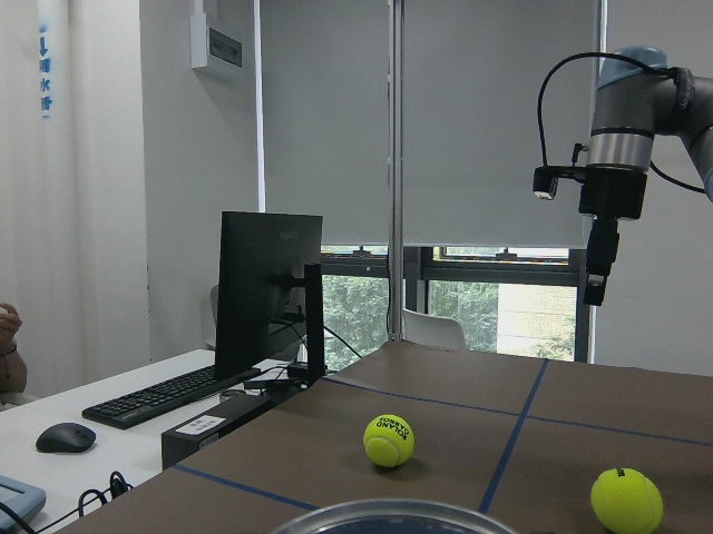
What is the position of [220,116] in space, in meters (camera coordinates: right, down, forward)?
(-0.675, -0.757, 2.555)

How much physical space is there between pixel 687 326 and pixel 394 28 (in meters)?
1.746

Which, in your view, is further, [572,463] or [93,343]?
[93,343]

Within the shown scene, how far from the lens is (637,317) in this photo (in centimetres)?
220.9

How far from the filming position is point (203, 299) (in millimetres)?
2504

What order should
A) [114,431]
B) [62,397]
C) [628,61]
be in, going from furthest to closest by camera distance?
[62,397] → [114,431] → [628,61]

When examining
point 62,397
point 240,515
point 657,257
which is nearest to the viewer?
point 240,515

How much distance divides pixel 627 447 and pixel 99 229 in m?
2.181

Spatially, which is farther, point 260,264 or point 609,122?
point 260,264

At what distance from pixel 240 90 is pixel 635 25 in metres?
1.837

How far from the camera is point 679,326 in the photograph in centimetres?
215.1

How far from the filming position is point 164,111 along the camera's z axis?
7.322 ft

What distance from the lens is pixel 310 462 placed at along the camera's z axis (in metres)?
0.708

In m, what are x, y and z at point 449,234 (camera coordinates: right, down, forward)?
(0.462, -0.175, 2.572)

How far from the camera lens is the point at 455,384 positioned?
104.0 cm

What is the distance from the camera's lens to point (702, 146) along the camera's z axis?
0.632 m

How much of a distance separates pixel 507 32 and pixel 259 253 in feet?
6.279

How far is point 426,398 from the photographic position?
959 millimetres

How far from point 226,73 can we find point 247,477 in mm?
2278

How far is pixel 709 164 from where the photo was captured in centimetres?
61.9

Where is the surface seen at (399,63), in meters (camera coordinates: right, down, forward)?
(0.108, -0.520, 1.308)

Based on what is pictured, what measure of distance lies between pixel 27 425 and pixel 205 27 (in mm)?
1909

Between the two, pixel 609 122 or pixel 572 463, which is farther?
pixel 572 463
